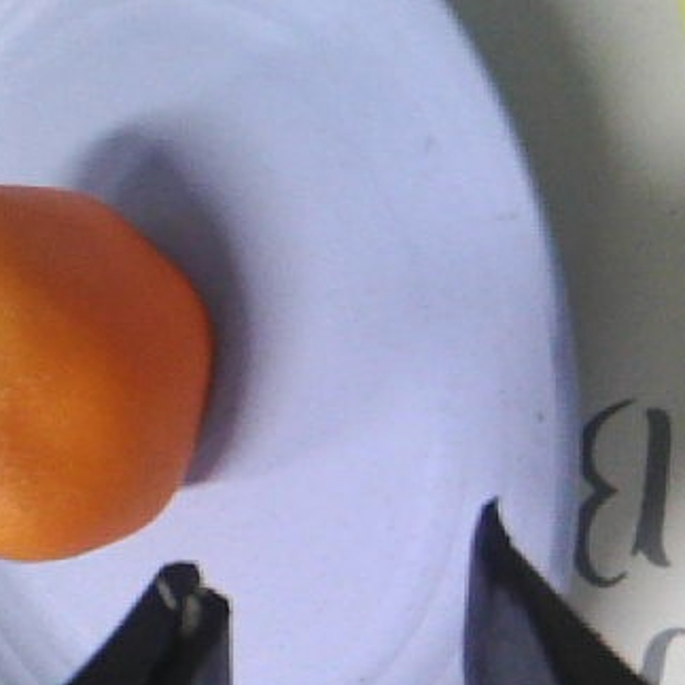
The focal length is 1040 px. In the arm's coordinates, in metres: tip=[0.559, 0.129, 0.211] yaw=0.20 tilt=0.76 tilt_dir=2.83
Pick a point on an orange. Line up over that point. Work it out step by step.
Orange: pixel (32, 350)
Where the gripper would land: (625, 532)
Gap right in the image ≈ -0.076 m
Gap up in the image ≈ 0.032 m
Image right, in the arm's axes = (cos(yaw), sin(yaw)) = (cos(0.20), sin(0.20)) = (0.980, 0.199)
Image up, in the arm's axes = (-sin(yaw), cos(yaw)) = (-0.199, 0.980)
Move = gap right * image right + gap up * image up = -0.076 * (0.980, 0.199) + 0.032 * (-0.199, 0.980) = (-0.081, 0.016) m
Goal = tip + move = (0.559, 0.129) + (-0.081, 0.016) = (0.478, 0.145) m
Length of the move = sqrt((-0.081)^2 + 0.016^2) = 0.083 m
Lined up before moving (within 0.02 m)? 0.083 >= 0.02, so no
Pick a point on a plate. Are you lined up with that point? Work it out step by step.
Plate: pixel (206, 45)
Where the gripper would land: (625, 532)
Gap right in the image ≈ -0.083 m
Gap up in the image ≈ 0.093 m
Image right, in the arm's axes = (cos(yaw), sin(yaw)) = (cos(0.20), sin(0.20)) = (0.980, 0.199)
Image up, in the arm's axes = (-sin(yaw), cos(yaw)) = (-0.199, 0.980)
Move = gap right * image right + gap up * image up = -0.083 * (0.980, 0.199) + 0.093 * (-0.199, 0.980) = (-0.100, 0.075) m
Goal = tip + move = (0.559, 0.129) + (-0.100, 0.075) = (0.459, 0.204) m
Length of the move = sqrt((-0.100)^2 + 0.075^2) = 0.125 m
Lined up (within 0.02 m)? 0.125 >= 0.02, so no
